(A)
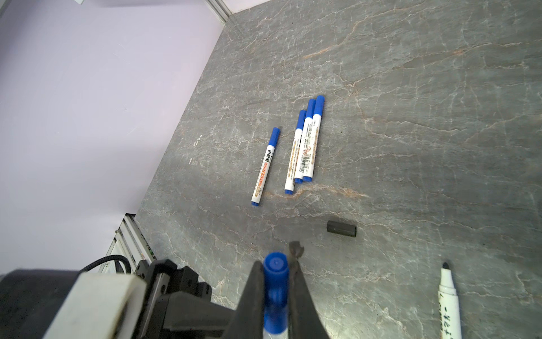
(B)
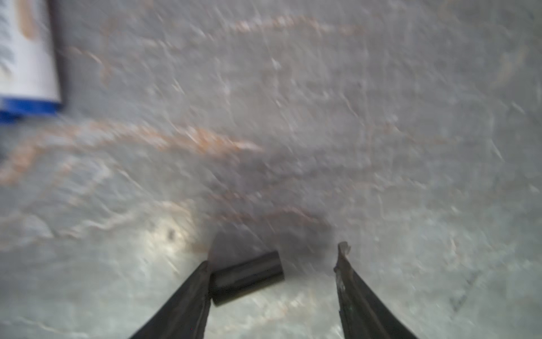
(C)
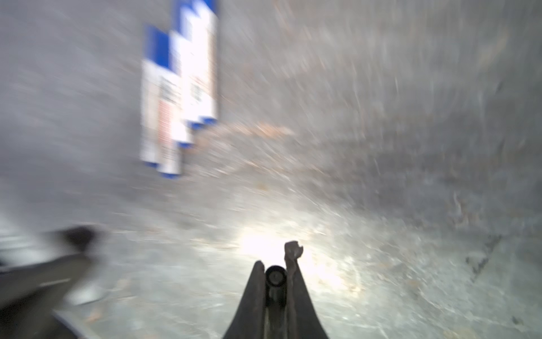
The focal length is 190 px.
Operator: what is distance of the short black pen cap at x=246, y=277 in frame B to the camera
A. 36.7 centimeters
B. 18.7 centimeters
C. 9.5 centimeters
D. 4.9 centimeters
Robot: C. 9.5 centimeters
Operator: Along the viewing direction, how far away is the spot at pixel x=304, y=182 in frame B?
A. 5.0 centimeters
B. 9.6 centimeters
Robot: B. 9.6 centimeters
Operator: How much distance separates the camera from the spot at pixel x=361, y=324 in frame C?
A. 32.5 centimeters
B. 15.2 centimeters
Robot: B. 15.2 centimeters
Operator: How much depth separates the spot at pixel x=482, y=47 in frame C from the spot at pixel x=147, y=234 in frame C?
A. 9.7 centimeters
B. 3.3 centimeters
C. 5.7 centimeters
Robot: A. 9.7 centimeters
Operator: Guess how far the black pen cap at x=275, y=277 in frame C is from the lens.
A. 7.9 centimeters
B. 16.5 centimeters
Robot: A. 7.9 centimeters
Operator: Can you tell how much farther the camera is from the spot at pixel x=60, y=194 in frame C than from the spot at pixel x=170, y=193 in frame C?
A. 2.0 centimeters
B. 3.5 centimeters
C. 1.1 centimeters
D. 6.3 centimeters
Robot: D. 6.3 centimeters
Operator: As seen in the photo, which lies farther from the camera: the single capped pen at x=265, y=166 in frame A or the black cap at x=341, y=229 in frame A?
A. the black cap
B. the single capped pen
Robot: B. the single capped pen
